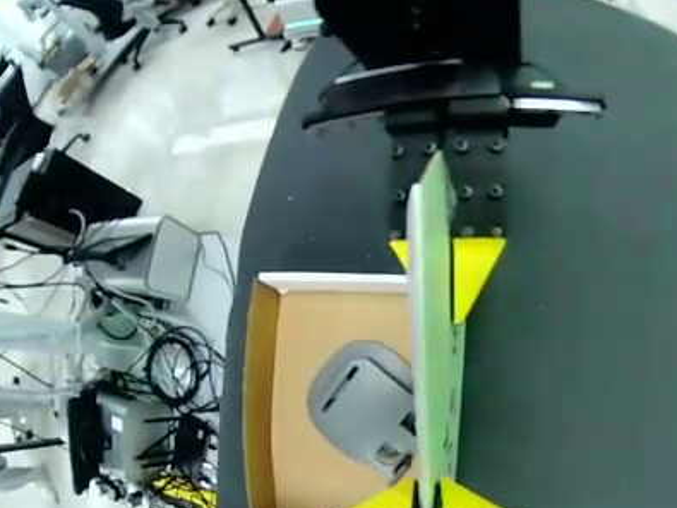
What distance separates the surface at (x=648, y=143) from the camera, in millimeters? 257mm.
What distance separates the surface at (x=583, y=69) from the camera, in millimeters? 301mm.
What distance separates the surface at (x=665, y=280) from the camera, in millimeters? 215mm.
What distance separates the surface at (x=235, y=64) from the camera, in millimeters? 1625mm.
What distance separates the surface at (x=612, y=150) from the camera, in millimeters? 264mm.
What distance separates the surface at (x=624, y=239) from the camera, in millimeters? 236mm.
